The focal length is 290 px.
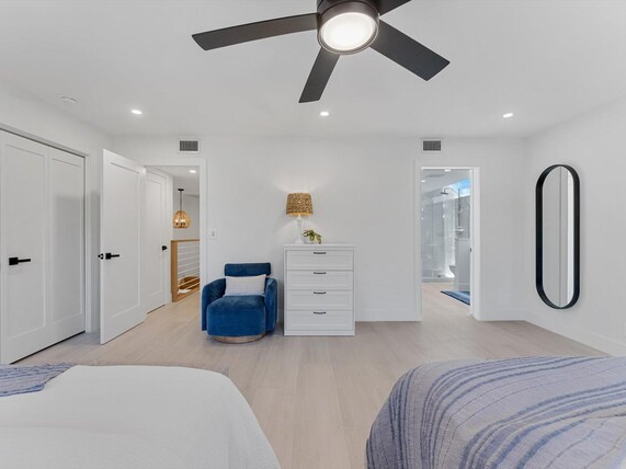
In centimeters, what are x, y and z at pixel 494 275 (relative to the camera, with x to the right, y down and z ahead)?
(240, 54, 382)

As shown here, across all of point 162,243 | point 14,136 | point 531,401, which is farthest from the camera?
point 162,243

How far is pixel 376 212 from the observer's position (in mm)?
3792

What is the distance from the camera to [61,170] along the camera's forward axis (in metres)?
3.01

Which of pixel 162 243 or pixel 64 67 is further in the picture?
pixel 162 243

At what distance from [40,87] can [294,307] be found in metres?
3.11

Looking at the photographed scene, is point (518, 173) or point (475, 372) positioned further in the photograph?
point (518, 173)

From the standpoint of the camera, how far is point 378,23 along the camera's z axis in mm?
1257

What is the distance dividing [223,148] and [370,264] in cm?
244

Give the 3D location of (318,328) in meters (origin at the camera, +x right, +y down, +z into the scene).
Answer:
(0.06, 1.06, 3.23)

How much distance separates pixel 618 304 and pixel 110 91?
5099mm

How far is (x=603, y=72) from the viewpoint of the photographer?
229cm

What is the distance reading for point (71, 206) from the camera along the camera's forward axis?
3.13 m

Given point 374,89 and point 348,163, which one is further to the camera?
point 348,163

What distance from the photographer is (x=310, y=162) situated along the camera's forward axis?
12.3ft

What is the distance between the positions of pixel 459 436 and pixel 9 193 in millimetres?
3598

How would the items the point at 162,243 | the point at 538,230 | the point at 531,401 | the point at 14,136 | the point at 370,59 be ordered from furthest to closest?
the point at 162,243 > the point at 538,230 > the point at 14,136 > the point at 370,59 > the point at 531,401

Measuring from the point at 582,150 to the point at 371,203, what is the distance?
2275 mm

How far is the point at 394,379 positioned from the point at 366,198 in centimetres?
223

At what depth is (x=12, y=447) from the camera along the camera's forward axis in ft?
1.72

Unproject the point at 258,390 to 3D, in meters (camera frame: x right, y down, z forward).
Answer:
(-0.40, 1.13, 2.07)

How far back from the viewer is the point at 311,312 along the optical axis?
3.24 metres

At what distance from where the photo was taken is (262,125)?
3.34 m
